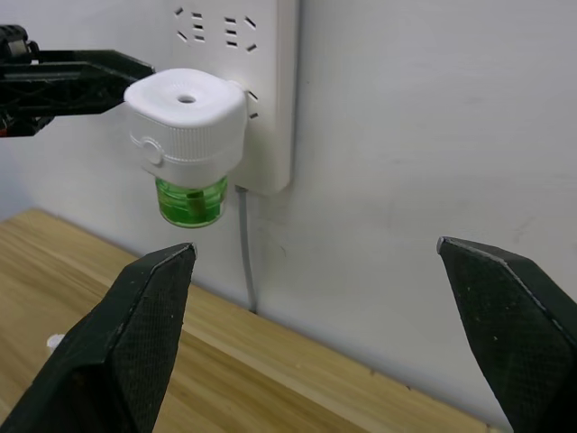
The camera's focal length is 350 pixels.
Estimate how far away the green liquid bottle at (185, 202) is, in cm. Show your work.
Actual size: about 3.6 cm
Edges: (159, 203), (225, 202)
Size in the image = sqrt((225 - 159)^2 + (203 - 202)^2) = 66 px
Depth = focal length * actual size / size in the image = 350 * 3.6 / 66 = 19.1 cm
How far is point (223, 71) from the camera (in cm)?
20.1
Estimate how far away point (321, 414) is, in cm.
31.2
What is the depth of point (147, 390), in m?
0.069
